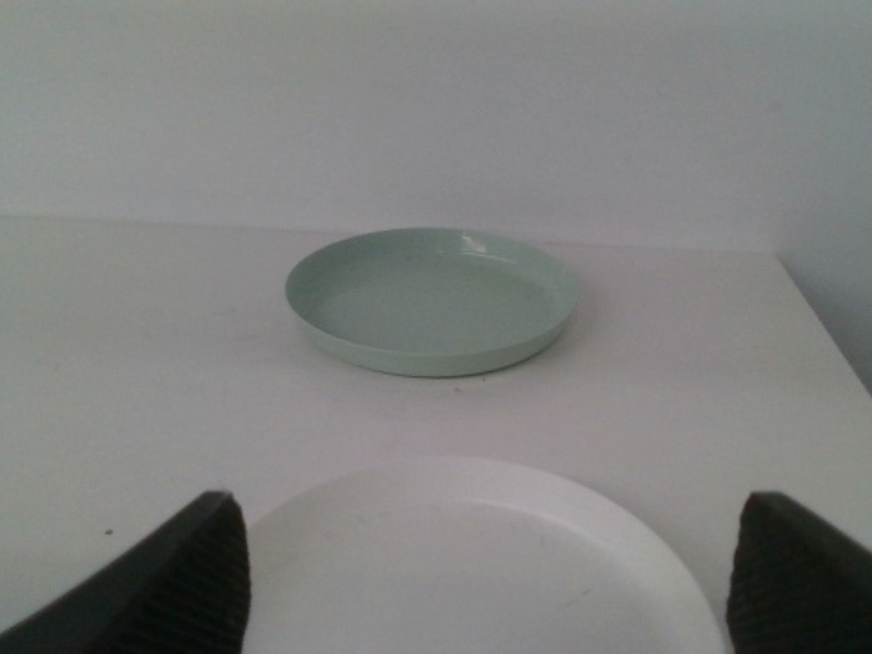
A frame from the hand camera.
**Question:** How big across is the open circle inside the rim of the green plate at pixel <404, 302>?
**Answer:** 177 mm

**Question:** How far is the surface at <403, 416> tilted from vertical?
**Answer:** 90°

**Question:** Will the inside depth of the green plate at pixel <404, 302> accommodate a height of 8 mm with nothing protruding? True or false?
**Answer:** true

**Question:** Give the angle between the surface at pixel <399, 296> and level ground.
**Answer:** 0°

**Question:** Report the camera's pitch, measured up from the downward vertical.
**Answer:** 61°

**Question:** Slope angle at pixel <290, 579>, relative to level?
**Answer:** 2°

